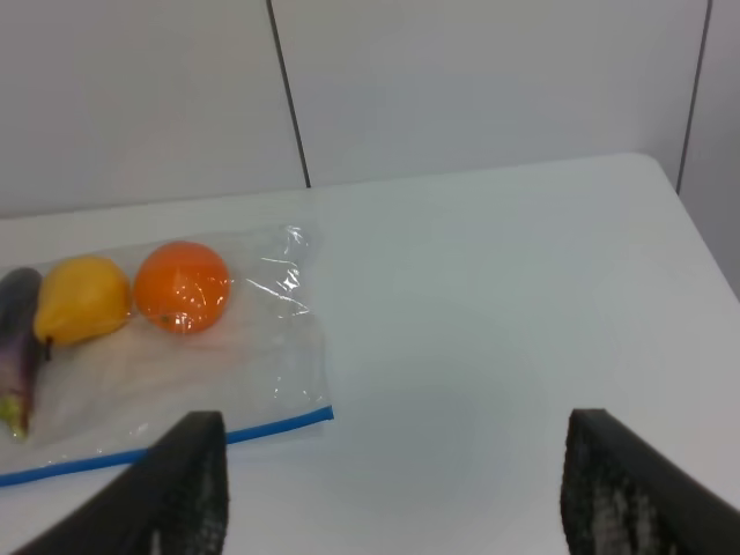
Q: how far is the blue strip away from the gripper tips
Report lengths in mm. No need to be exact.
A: Close to 390mm.
